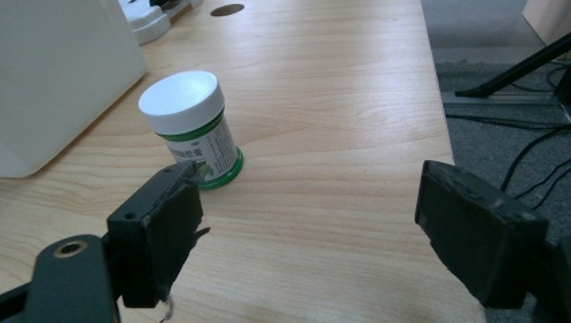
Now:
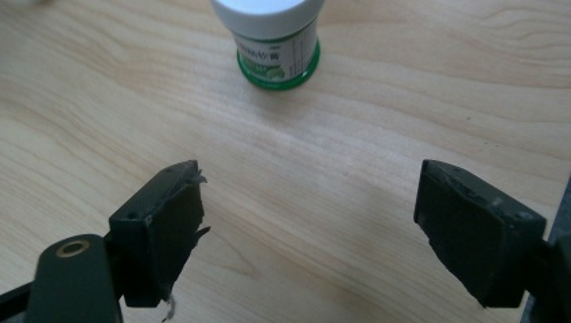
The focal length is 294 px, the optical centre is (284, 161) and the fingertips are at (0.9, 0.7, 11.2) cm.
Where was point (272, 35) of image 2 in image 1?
[189, 128]
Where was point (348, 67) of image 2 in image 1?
[266, 163]
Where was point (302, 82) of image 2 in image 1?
[231, 179]
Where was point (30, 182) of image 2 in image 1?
out of view
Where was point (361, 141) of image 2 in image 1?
[285, 207]
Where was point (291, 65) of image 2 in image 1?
[215, 161]
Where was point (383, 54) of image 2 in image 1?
[290, 149]
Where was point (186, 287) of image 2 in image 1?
out of view
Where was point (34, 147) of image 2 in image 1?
out of view
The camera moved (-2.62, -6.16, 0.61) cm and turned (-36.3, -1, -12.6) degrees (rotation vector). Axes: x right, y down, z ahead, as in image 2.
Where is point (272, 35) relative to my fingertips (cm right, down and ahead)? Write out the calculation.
Match in image 1: (189, 128)
Lens distortion: small
Without the rotation = (189, 128) rotated by (36.3, 1, 12.6) degrees = (199, -140)
Parallax in y = -140 - 35 = -175 px
Pixels from centre = -140 - 161 = -301 px
Depth = (focal length * move down - pixels from centre * move ahead) / parallax = (294 * (-6.16) - (-301) * 0.61) / (-175) = (-1811.04 - (-183.61)) / (-175) = -1627.43 / (-175) = 9.3 cm
Right of the camera = (x - centre x) * depth / focal length = (272 - 284) * 9.3 / 294 = -0.4 cm
Down from the camera = (y - centre y) * depth / focal length = (35 - 161) * 9.3 / 294 = -4.0 cm
From the fingertips = (right, down, depth) - fingertips = (-0.4, -4.0, 9.3) - (0.9, 0.7, 11.2) = (-1.3, -4.7, -1.9) cm
Between the fingers? no
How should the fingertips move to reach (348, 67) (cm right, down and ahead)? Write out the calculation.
Match in image 1: (266, 163)
Lens distortion: small
Without the rotation = (266, 163) rotated by (36.3, 1, 12.6) degrees = (292, -55)
Parallax in y = -55 - 67 = -122 px
Pixels from centre = -55 - 161 = -216 px
Depth = (focal length * move down - pixels from centre * move ahead) / parallax = (294 * (-6.16) - (-216) * 0.61) / (-122) = (-1811.04 - (-131.76)) / (-122) = -1679.28 / (-122) = 13.8 cm
Right of the camera = (x - centre x) * depth / focal length = (348 - 284) * 13.8 / 294 = 3.0 cm
Down from the camera = (y - centre y) * depth / focal length = (67 - 161) * 13.8 / 294 = -4.4 cm
From the fingertips = (right, down, depth) - fingertips = (3.0, -4.4, 13.8) - (0.9, 0.7, 11.2) = (2.1, -5.1, 2.6) cm
Between the fingers? no
